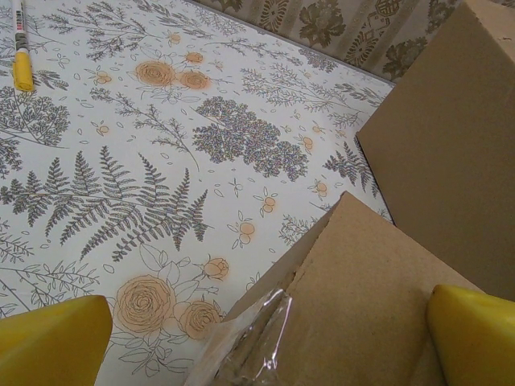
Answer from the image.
**Question:** If you faced the camera, which of your ears, left or right, would be nearer to the box at x=438, y=140?
**Answer:** left

**Question:** If the gripper moved sideways into the pen at x=22, y=71, which side of the gripper, left or right, would lead into the contact, as the camera sees it?
**Answer:** left

